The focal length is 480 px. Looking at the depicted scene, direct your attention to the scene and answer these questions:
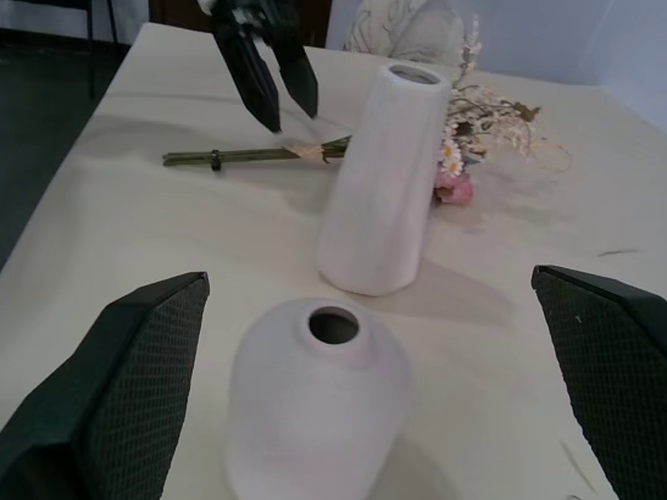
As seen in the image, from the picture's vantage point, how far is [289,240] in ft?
1.203

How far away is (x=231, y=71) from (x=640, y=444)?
1.145ft

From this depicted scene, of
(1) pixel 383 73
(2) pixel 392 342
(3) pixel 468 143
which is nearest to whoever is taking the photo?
(2) pixel 392 342

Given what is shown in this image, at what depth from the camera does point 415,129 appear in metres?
0.276

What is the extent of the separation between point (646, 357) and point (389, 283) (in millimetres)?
259

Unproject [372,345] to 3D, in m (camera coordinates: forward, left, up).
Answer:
(0.178, -0.014, -0.035)

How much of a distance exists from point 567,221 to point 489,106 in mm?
152

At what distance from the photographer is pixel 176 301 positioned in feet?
0.273

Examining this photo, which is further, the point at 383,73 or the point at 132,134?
the point at 132,134

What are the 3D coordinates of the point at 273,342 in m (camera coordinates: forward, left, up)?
(0.182, 0.022, -0.034)

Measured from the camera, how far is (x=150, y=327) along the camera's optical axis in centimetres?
7.2

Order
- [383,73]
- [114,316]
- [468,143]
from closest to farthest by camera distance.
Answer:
[114,316] < [383,73] < [468,143]

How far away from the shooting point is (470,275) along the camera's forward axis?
376 millimetres

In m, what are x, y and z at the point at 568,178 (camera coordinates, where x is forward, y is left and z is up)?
(0.544, -0.268, 0.082)

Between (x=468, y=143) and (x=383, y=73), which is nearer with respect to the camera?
(x=383, y=73)

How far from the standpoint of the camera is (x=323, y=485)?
187 mm

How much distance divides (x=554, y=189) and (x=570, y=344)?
1.566ft

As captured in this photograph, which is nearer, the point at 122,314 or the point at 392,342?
the point at 122,314

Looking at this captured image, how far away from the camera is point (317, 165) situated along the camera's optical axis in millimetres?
456

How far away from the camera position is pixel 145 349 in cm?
7.0

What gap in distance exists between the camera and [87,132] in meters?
0.428

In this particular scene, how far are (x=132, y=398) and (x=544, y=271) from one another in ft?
0.257

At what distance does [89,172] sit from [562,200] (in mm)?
451
